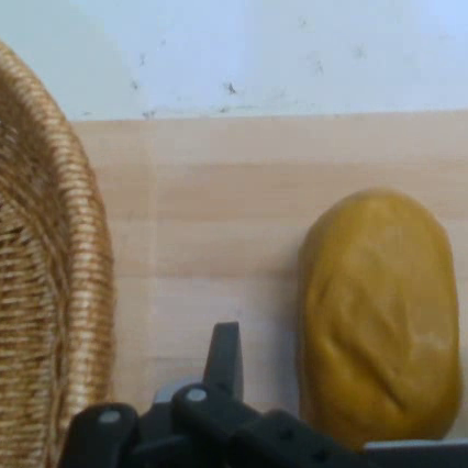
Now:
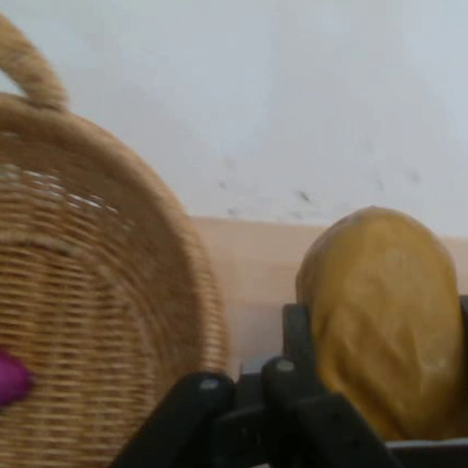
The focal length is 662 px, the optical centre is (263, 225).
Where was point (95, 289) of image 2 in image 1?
out of view
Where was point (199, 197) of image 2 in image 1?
[106, 102]
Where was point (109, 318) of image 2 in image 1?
out of view
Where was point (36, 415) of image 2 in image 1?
out of view
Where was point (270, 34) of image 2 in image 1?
out of view
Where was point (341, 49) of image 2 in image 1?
out of view
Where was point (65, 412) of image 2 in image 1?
out of view
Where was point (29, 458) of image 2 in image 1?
out of view
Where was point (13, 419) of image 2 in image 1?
out of view
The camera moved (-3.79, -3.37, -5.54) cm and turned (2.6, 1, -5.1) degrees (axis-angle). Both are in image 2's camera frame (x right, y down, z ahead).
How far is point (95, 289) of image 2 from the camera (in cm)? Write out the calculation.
Same point in image 1: out of view, so can't triangulate
Depth ≈ 32.9 cm
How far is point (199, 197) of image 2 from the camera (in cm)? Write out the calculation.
Same point in image 1: (106, 102)
Lens distortion: small
Corrected for the turn = (106, 102) rotated by (-2.6, -1, 5.1) degrees = (105, 118)
Parallax in x = 105 - 199 = -94 px
Pixels from centre = 105 - 263 = -158 px
Depth = (focal length · move right - pixels from centre · move ahead) / parallax = (662 · (-3.79) - (-158) · (-5.54)) / (-94) = (-2508.98 - 875.32) / (-94) = -3384.3 / (-94) = 36.0 cm
